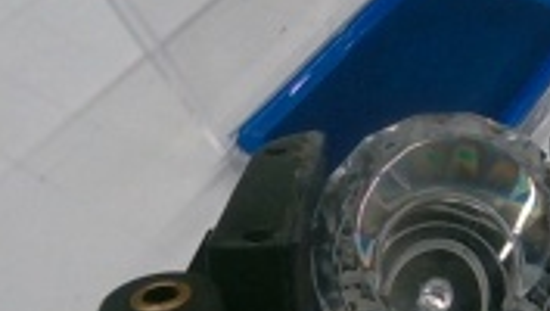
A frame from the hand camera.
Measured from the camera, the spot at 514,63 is 25.0 centimetres away.
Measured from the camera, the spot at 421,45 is 26.4 centimetres away.
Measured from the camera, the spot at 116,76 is 30.8 centimetres away.
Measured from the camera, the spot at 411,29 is 27.1 centimetres away.
